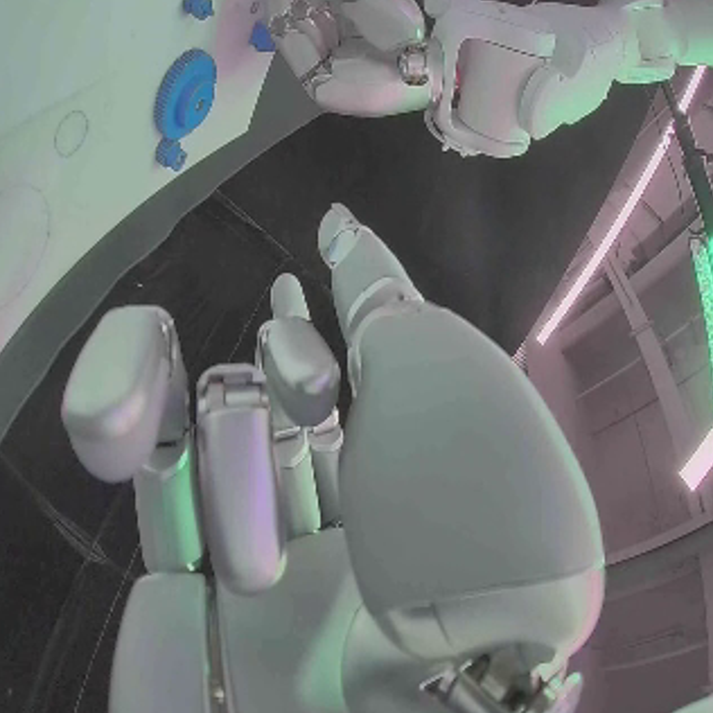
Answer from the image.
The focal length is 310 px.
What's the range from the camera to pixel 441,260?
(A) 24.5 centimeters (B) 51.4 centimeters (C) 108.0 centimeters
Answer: (C)
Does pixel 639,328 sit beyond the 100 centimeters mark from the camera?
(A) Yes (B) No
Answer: (A)
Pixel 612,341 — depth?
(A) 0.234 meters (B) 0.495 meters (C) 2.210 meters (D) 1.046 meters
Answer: (C)
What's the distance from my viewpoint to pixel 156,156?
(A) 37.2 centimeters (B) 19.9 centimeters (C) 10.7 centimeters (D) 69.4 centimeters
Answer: (B)
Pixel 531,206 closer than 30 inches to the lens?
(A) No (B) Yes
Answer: (A)
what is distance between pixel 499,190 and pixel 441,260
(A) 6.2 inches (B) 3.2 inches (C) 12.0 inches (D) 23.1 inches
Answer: (C)
